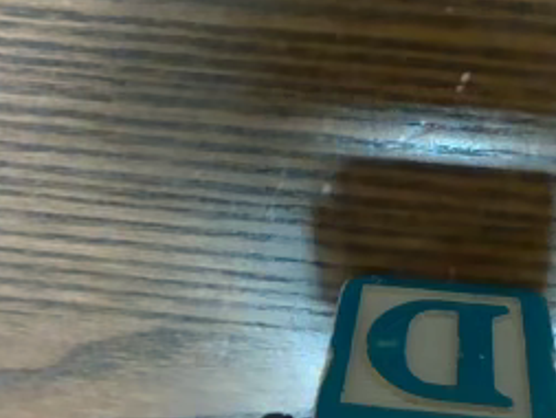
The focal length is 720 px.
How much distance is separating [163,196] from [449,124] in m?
0.042

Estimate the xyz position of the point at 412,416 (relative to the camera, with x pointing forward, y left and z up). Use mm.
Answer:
(81, -15, -24)

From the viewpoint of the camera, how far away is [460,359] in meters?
0.087

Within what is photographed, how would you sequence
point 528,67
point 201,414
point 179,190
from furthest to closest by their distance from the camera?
point 201,414 → point 179,190 → point 528,67

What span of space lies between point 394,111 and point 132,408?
7.5cm

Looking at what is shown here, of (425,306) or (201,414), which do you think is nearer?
(425,306)

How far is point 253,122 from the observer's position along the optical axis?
0.315 ft

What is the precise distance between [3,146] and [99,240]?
0.73 inches

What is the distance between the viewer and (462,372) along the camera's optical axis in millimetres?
86

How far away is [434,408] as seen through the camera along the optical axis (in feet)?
0.267

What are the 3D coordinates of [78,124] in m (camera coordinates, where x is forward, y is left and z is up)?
(0.103, 0.026, 0.011)

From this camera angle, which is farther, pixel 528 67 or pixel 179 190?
pixel 179 190

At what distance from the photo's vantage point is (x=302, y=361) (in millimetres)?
117

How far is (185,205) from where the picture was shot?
106mm

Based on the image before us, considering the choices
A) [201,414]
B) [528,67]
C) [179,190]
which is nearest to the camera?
[528,67]

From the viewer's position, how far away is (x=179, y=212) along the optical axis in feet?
0.350

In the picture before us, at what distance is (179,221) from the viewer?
0.353 ft

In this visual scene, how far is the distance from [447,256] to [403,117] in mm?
22

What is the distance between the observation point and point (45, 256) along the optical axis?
0.117m

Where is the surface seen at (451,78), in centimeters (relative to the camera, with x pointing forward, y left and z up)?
(8.6, -2.2, 1.6)

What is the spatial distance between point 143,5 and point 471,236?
0.052m

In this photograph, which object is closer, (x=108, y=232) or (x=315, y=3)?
(x=315, y=3)
